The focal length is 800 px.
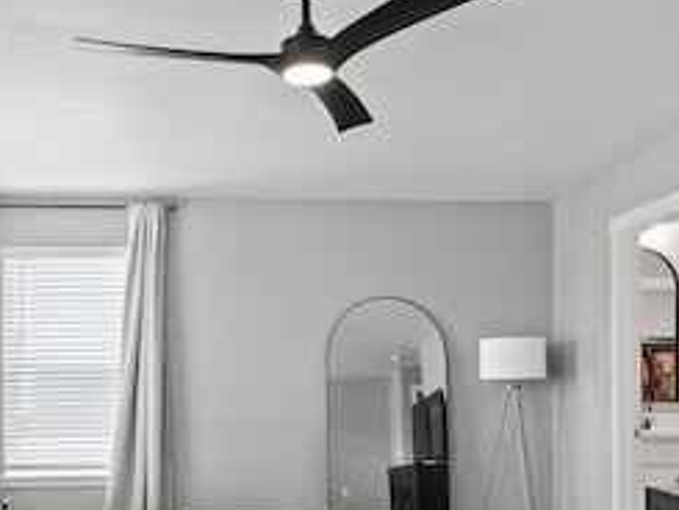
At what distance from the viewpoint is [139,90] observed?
3470 millimetres

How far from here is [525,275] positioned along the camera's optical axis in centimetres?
573

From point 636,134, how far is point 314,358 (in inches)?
93.2

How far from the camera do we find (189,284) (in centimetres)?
532

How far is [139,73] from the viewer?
10.8ft

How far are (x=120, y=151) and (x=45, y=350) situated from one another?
1.66m

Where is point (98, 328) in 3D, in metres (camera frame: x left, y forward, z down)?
(1.63, 5.23, 0.51)

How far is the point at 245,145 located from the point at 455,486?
278 centimetres

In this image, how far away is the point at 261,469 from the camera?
5.19 m

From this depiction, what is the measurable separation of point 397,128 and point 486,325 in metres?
2.03

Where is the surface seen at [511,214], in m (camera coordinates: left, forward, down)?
(-1.18, 5.78, -0.24)

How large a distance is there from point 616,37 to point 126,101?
200 cm

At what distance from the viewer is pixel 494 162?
478cm

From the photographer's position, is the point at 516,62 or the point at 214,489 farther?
the point at 214,489

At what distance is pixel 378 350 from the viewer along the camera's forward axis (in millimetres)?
5435

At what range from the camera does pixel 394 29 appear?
2.37 metres

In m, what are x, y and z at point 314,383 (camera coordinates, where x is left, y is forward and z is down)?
(0.18, 5.35, 0.90)

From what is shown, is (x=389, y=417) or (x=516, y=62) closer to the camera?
(x=516, y=62)

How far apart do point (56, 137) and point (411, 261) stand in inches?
100

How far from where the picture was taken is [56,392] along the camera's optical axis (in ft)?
16.9

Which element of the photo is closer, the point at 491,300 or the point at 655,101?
the point at 655,101
